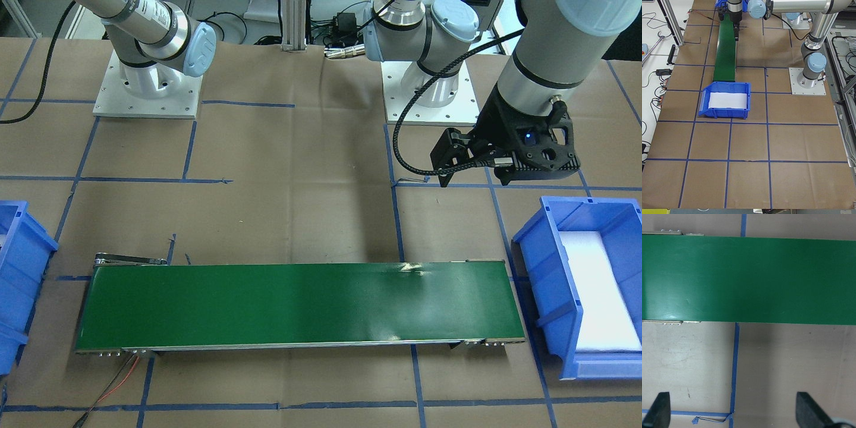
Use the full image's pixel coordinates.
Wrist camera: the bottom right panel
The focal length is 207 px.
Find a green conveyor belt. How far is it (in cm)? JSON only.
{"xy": [753, 281], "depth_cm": 37.3}
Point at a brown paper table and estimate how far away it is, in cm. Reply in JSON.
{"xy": [798, 361], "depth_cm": 46.7}
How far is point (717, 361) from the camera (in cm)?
46.8
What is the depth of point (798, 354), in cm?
46.4
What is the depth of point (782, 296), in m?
0.377
